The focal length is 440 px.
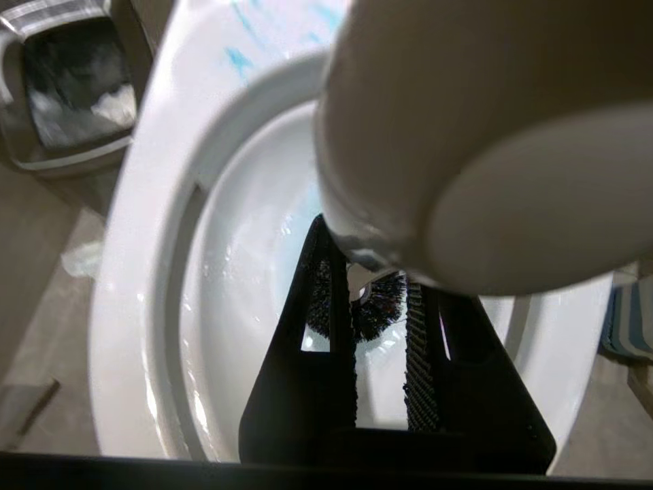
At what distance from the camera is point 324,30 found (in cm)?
36.0

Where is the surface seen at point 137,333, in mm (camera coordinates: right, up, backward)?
(-134, -63, -310)

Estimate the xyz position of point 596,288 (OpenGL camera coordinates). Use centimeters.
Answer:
(19.5, -3.2, -31.3)

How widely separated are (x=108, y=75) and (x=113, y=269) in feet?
1.386

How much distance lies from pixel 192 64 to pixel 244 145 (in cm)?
8.3

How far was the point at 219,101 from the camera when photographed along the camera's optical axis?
14.07 inches

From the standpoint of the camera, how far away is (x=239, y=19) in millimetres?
372

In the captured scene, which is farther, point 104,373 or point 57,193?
point 57,193

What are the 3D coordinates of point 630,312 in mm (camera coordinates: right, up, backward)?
(431, -96, -613)

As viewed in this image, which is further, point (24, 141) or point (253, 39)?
point (24, 141)

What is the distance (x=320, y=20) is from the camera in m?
0.367

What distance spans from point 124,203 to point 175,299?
0.279 feet

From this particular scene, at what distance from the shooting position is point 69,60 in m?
0.579

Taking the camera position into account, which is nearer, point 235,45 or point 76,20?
point 235,45

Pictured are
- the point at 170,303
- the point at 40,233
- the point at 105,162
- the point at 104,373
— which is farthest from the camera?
the point at 40,233

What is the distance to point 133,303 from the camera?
317 mm

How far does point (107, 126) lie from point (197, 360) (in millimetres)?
362

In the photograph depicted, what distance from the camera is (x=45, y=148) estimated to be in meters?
0.499

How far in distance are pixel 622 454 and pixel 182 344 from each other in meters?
0.689

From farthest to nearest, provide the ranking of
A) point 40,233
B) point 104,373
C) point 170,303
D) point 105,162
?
point 40,233
point 105,162
point 170,303
point 104,373

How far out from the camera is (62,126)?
0.534 m

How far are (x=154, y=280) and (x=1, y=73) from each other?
1.169 ft

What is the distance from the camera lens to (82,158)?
484mm
